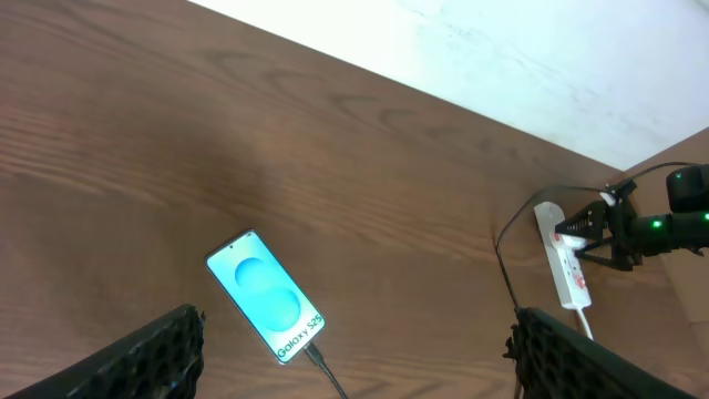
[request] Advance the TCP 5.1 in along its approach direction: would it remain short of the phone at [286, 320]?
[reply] Yep.
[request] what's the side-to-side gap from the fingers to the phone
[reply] 3.1 in to the left.
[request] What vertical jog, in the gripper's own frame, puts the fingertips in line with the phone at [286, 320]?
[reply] 9.0 in down.
